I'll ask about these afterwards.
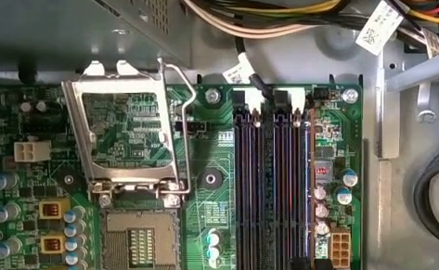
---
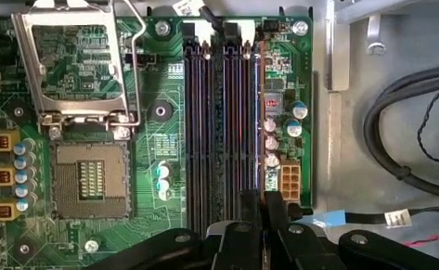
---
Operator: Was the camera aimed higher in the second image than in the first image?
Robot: no
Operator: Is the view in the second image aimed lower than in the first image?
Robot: yes
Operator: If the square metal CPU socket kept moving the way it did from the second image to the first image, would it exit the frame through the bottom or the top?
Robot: the bottom
